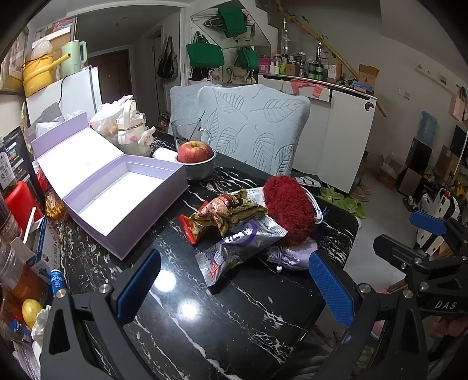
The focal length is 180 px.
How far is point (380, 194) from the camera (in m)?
1.58
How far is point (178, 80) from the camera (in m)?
1.84
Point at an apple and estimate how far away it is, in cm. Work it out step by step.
Pixel: (192, 152)
Opposite edges: (178, 152), (213, 152)
Size in pixels = 213 − 178 = 35 px
Actual size ≈ 7.8 cm
Depth = focal length × actual size / size in pixels = 180 × 7.8 / 35 = 40.1 cm
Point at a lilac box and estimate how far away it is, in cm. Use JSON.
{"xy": [116, 194], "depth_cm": 37.2}
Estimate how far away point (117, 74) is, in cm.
244.5
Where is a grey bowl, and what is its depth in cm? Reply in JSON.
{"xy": [199, 170], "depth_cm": 38.7}
